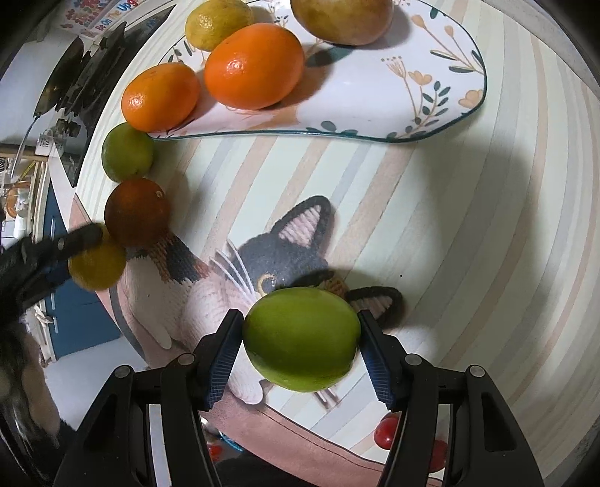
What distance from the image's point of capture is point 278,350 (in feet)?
0.29

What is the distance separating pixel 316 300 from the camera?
0.10m

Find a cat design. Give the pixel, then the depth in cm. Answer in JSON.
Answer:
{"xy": [277, 258], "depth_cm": 14.1}

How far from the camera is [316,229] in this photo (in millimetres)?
132

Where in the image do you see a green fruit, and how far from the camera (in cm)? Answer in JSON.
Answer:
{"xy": [302, 339], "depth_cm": 8.9}

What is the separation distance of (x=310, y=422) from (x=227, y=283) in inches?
4.79

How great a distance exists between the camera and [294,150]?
0.439 ft

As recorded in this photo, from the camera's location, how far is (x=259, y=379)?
15.0 centimetres

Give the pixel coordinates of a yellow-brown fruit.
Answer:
(341, 18)

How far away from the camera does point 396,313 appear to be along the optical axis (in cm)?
12.1

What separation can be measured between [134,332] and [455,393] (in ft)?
0.91

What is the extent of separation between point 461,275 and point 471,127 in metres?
0.09

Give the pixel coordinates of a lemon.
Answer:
[217,22]

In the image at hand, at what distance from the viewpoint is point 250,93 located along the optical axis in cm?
10.0

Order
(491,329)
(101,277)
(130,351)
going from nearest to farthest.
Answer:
(491,329)
(101,277)
(130,351)

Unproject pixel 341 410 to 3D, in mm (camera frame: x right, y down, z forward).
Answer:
(30, 108, 133)

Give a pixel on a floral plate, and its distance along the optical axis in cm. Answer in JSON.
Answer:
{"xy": [431, 124], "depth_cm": 8.6}

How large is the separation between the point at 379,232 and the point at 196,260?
12.8 centimetres

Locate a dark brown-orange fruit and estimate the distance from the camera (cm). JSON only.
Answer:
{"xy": [137, 211], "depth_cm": 13.2}

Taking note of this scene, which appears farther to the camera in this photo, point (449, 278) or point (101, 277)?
point (101, 277)

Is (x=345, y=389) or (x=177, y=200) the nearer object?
(x=345, y=389)

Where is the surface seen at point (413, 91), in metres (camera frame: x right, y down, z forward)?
(0.068, -0.097, 0.100)

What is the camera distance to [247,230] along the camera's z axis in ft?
0.48
